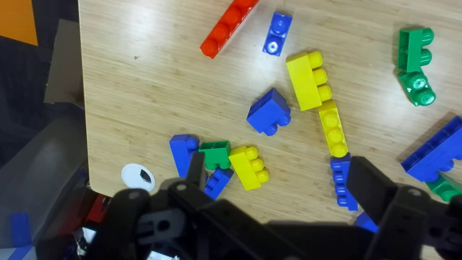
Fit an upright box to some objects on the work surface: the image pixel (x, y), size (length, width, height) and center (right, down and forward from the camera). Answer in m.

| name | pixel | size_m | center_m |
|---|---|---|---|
| green toy block | [411, 56] | [0.063, 0.043, 0.032] | [0.291, -0.129, 0.420] |
| green toy block | [416, 86] | [0.060, 0.033, 0.038] | [0.307, -0.074, 0.441] |
| blue toy block | [271, 110] | [0.069, 0.064, 0.066] | [0.076, -0.038, 0.502] |
| yellow toy block | [244, 160] | [0.103, 0.061, 0.030] | [0.044, 0.078, 0.593] |

